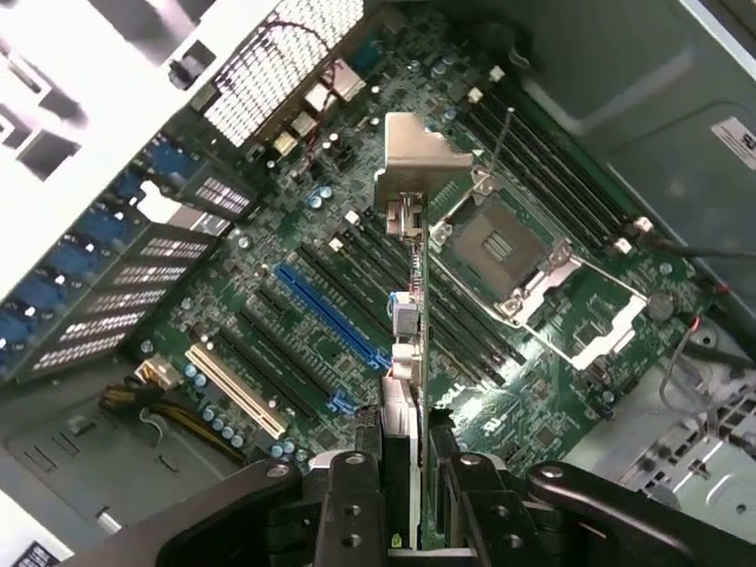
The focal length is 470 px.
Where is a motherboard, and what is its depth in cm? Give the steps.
Pixel: (274, 333)
Edges: (255, 147), (570, 448)
Apparent span = sqrt((570 - 255)^2 + (448 - 147)^2) = 436 px
Real span: about 30.1 cm
Distance from the camera = focal length * real span / apparent span = 470 * 30.1 / 436 = 32.4 cm
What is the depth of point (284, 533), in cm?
9.5
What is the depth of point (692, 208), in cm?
28.7
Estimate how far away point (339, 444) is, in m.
0.329
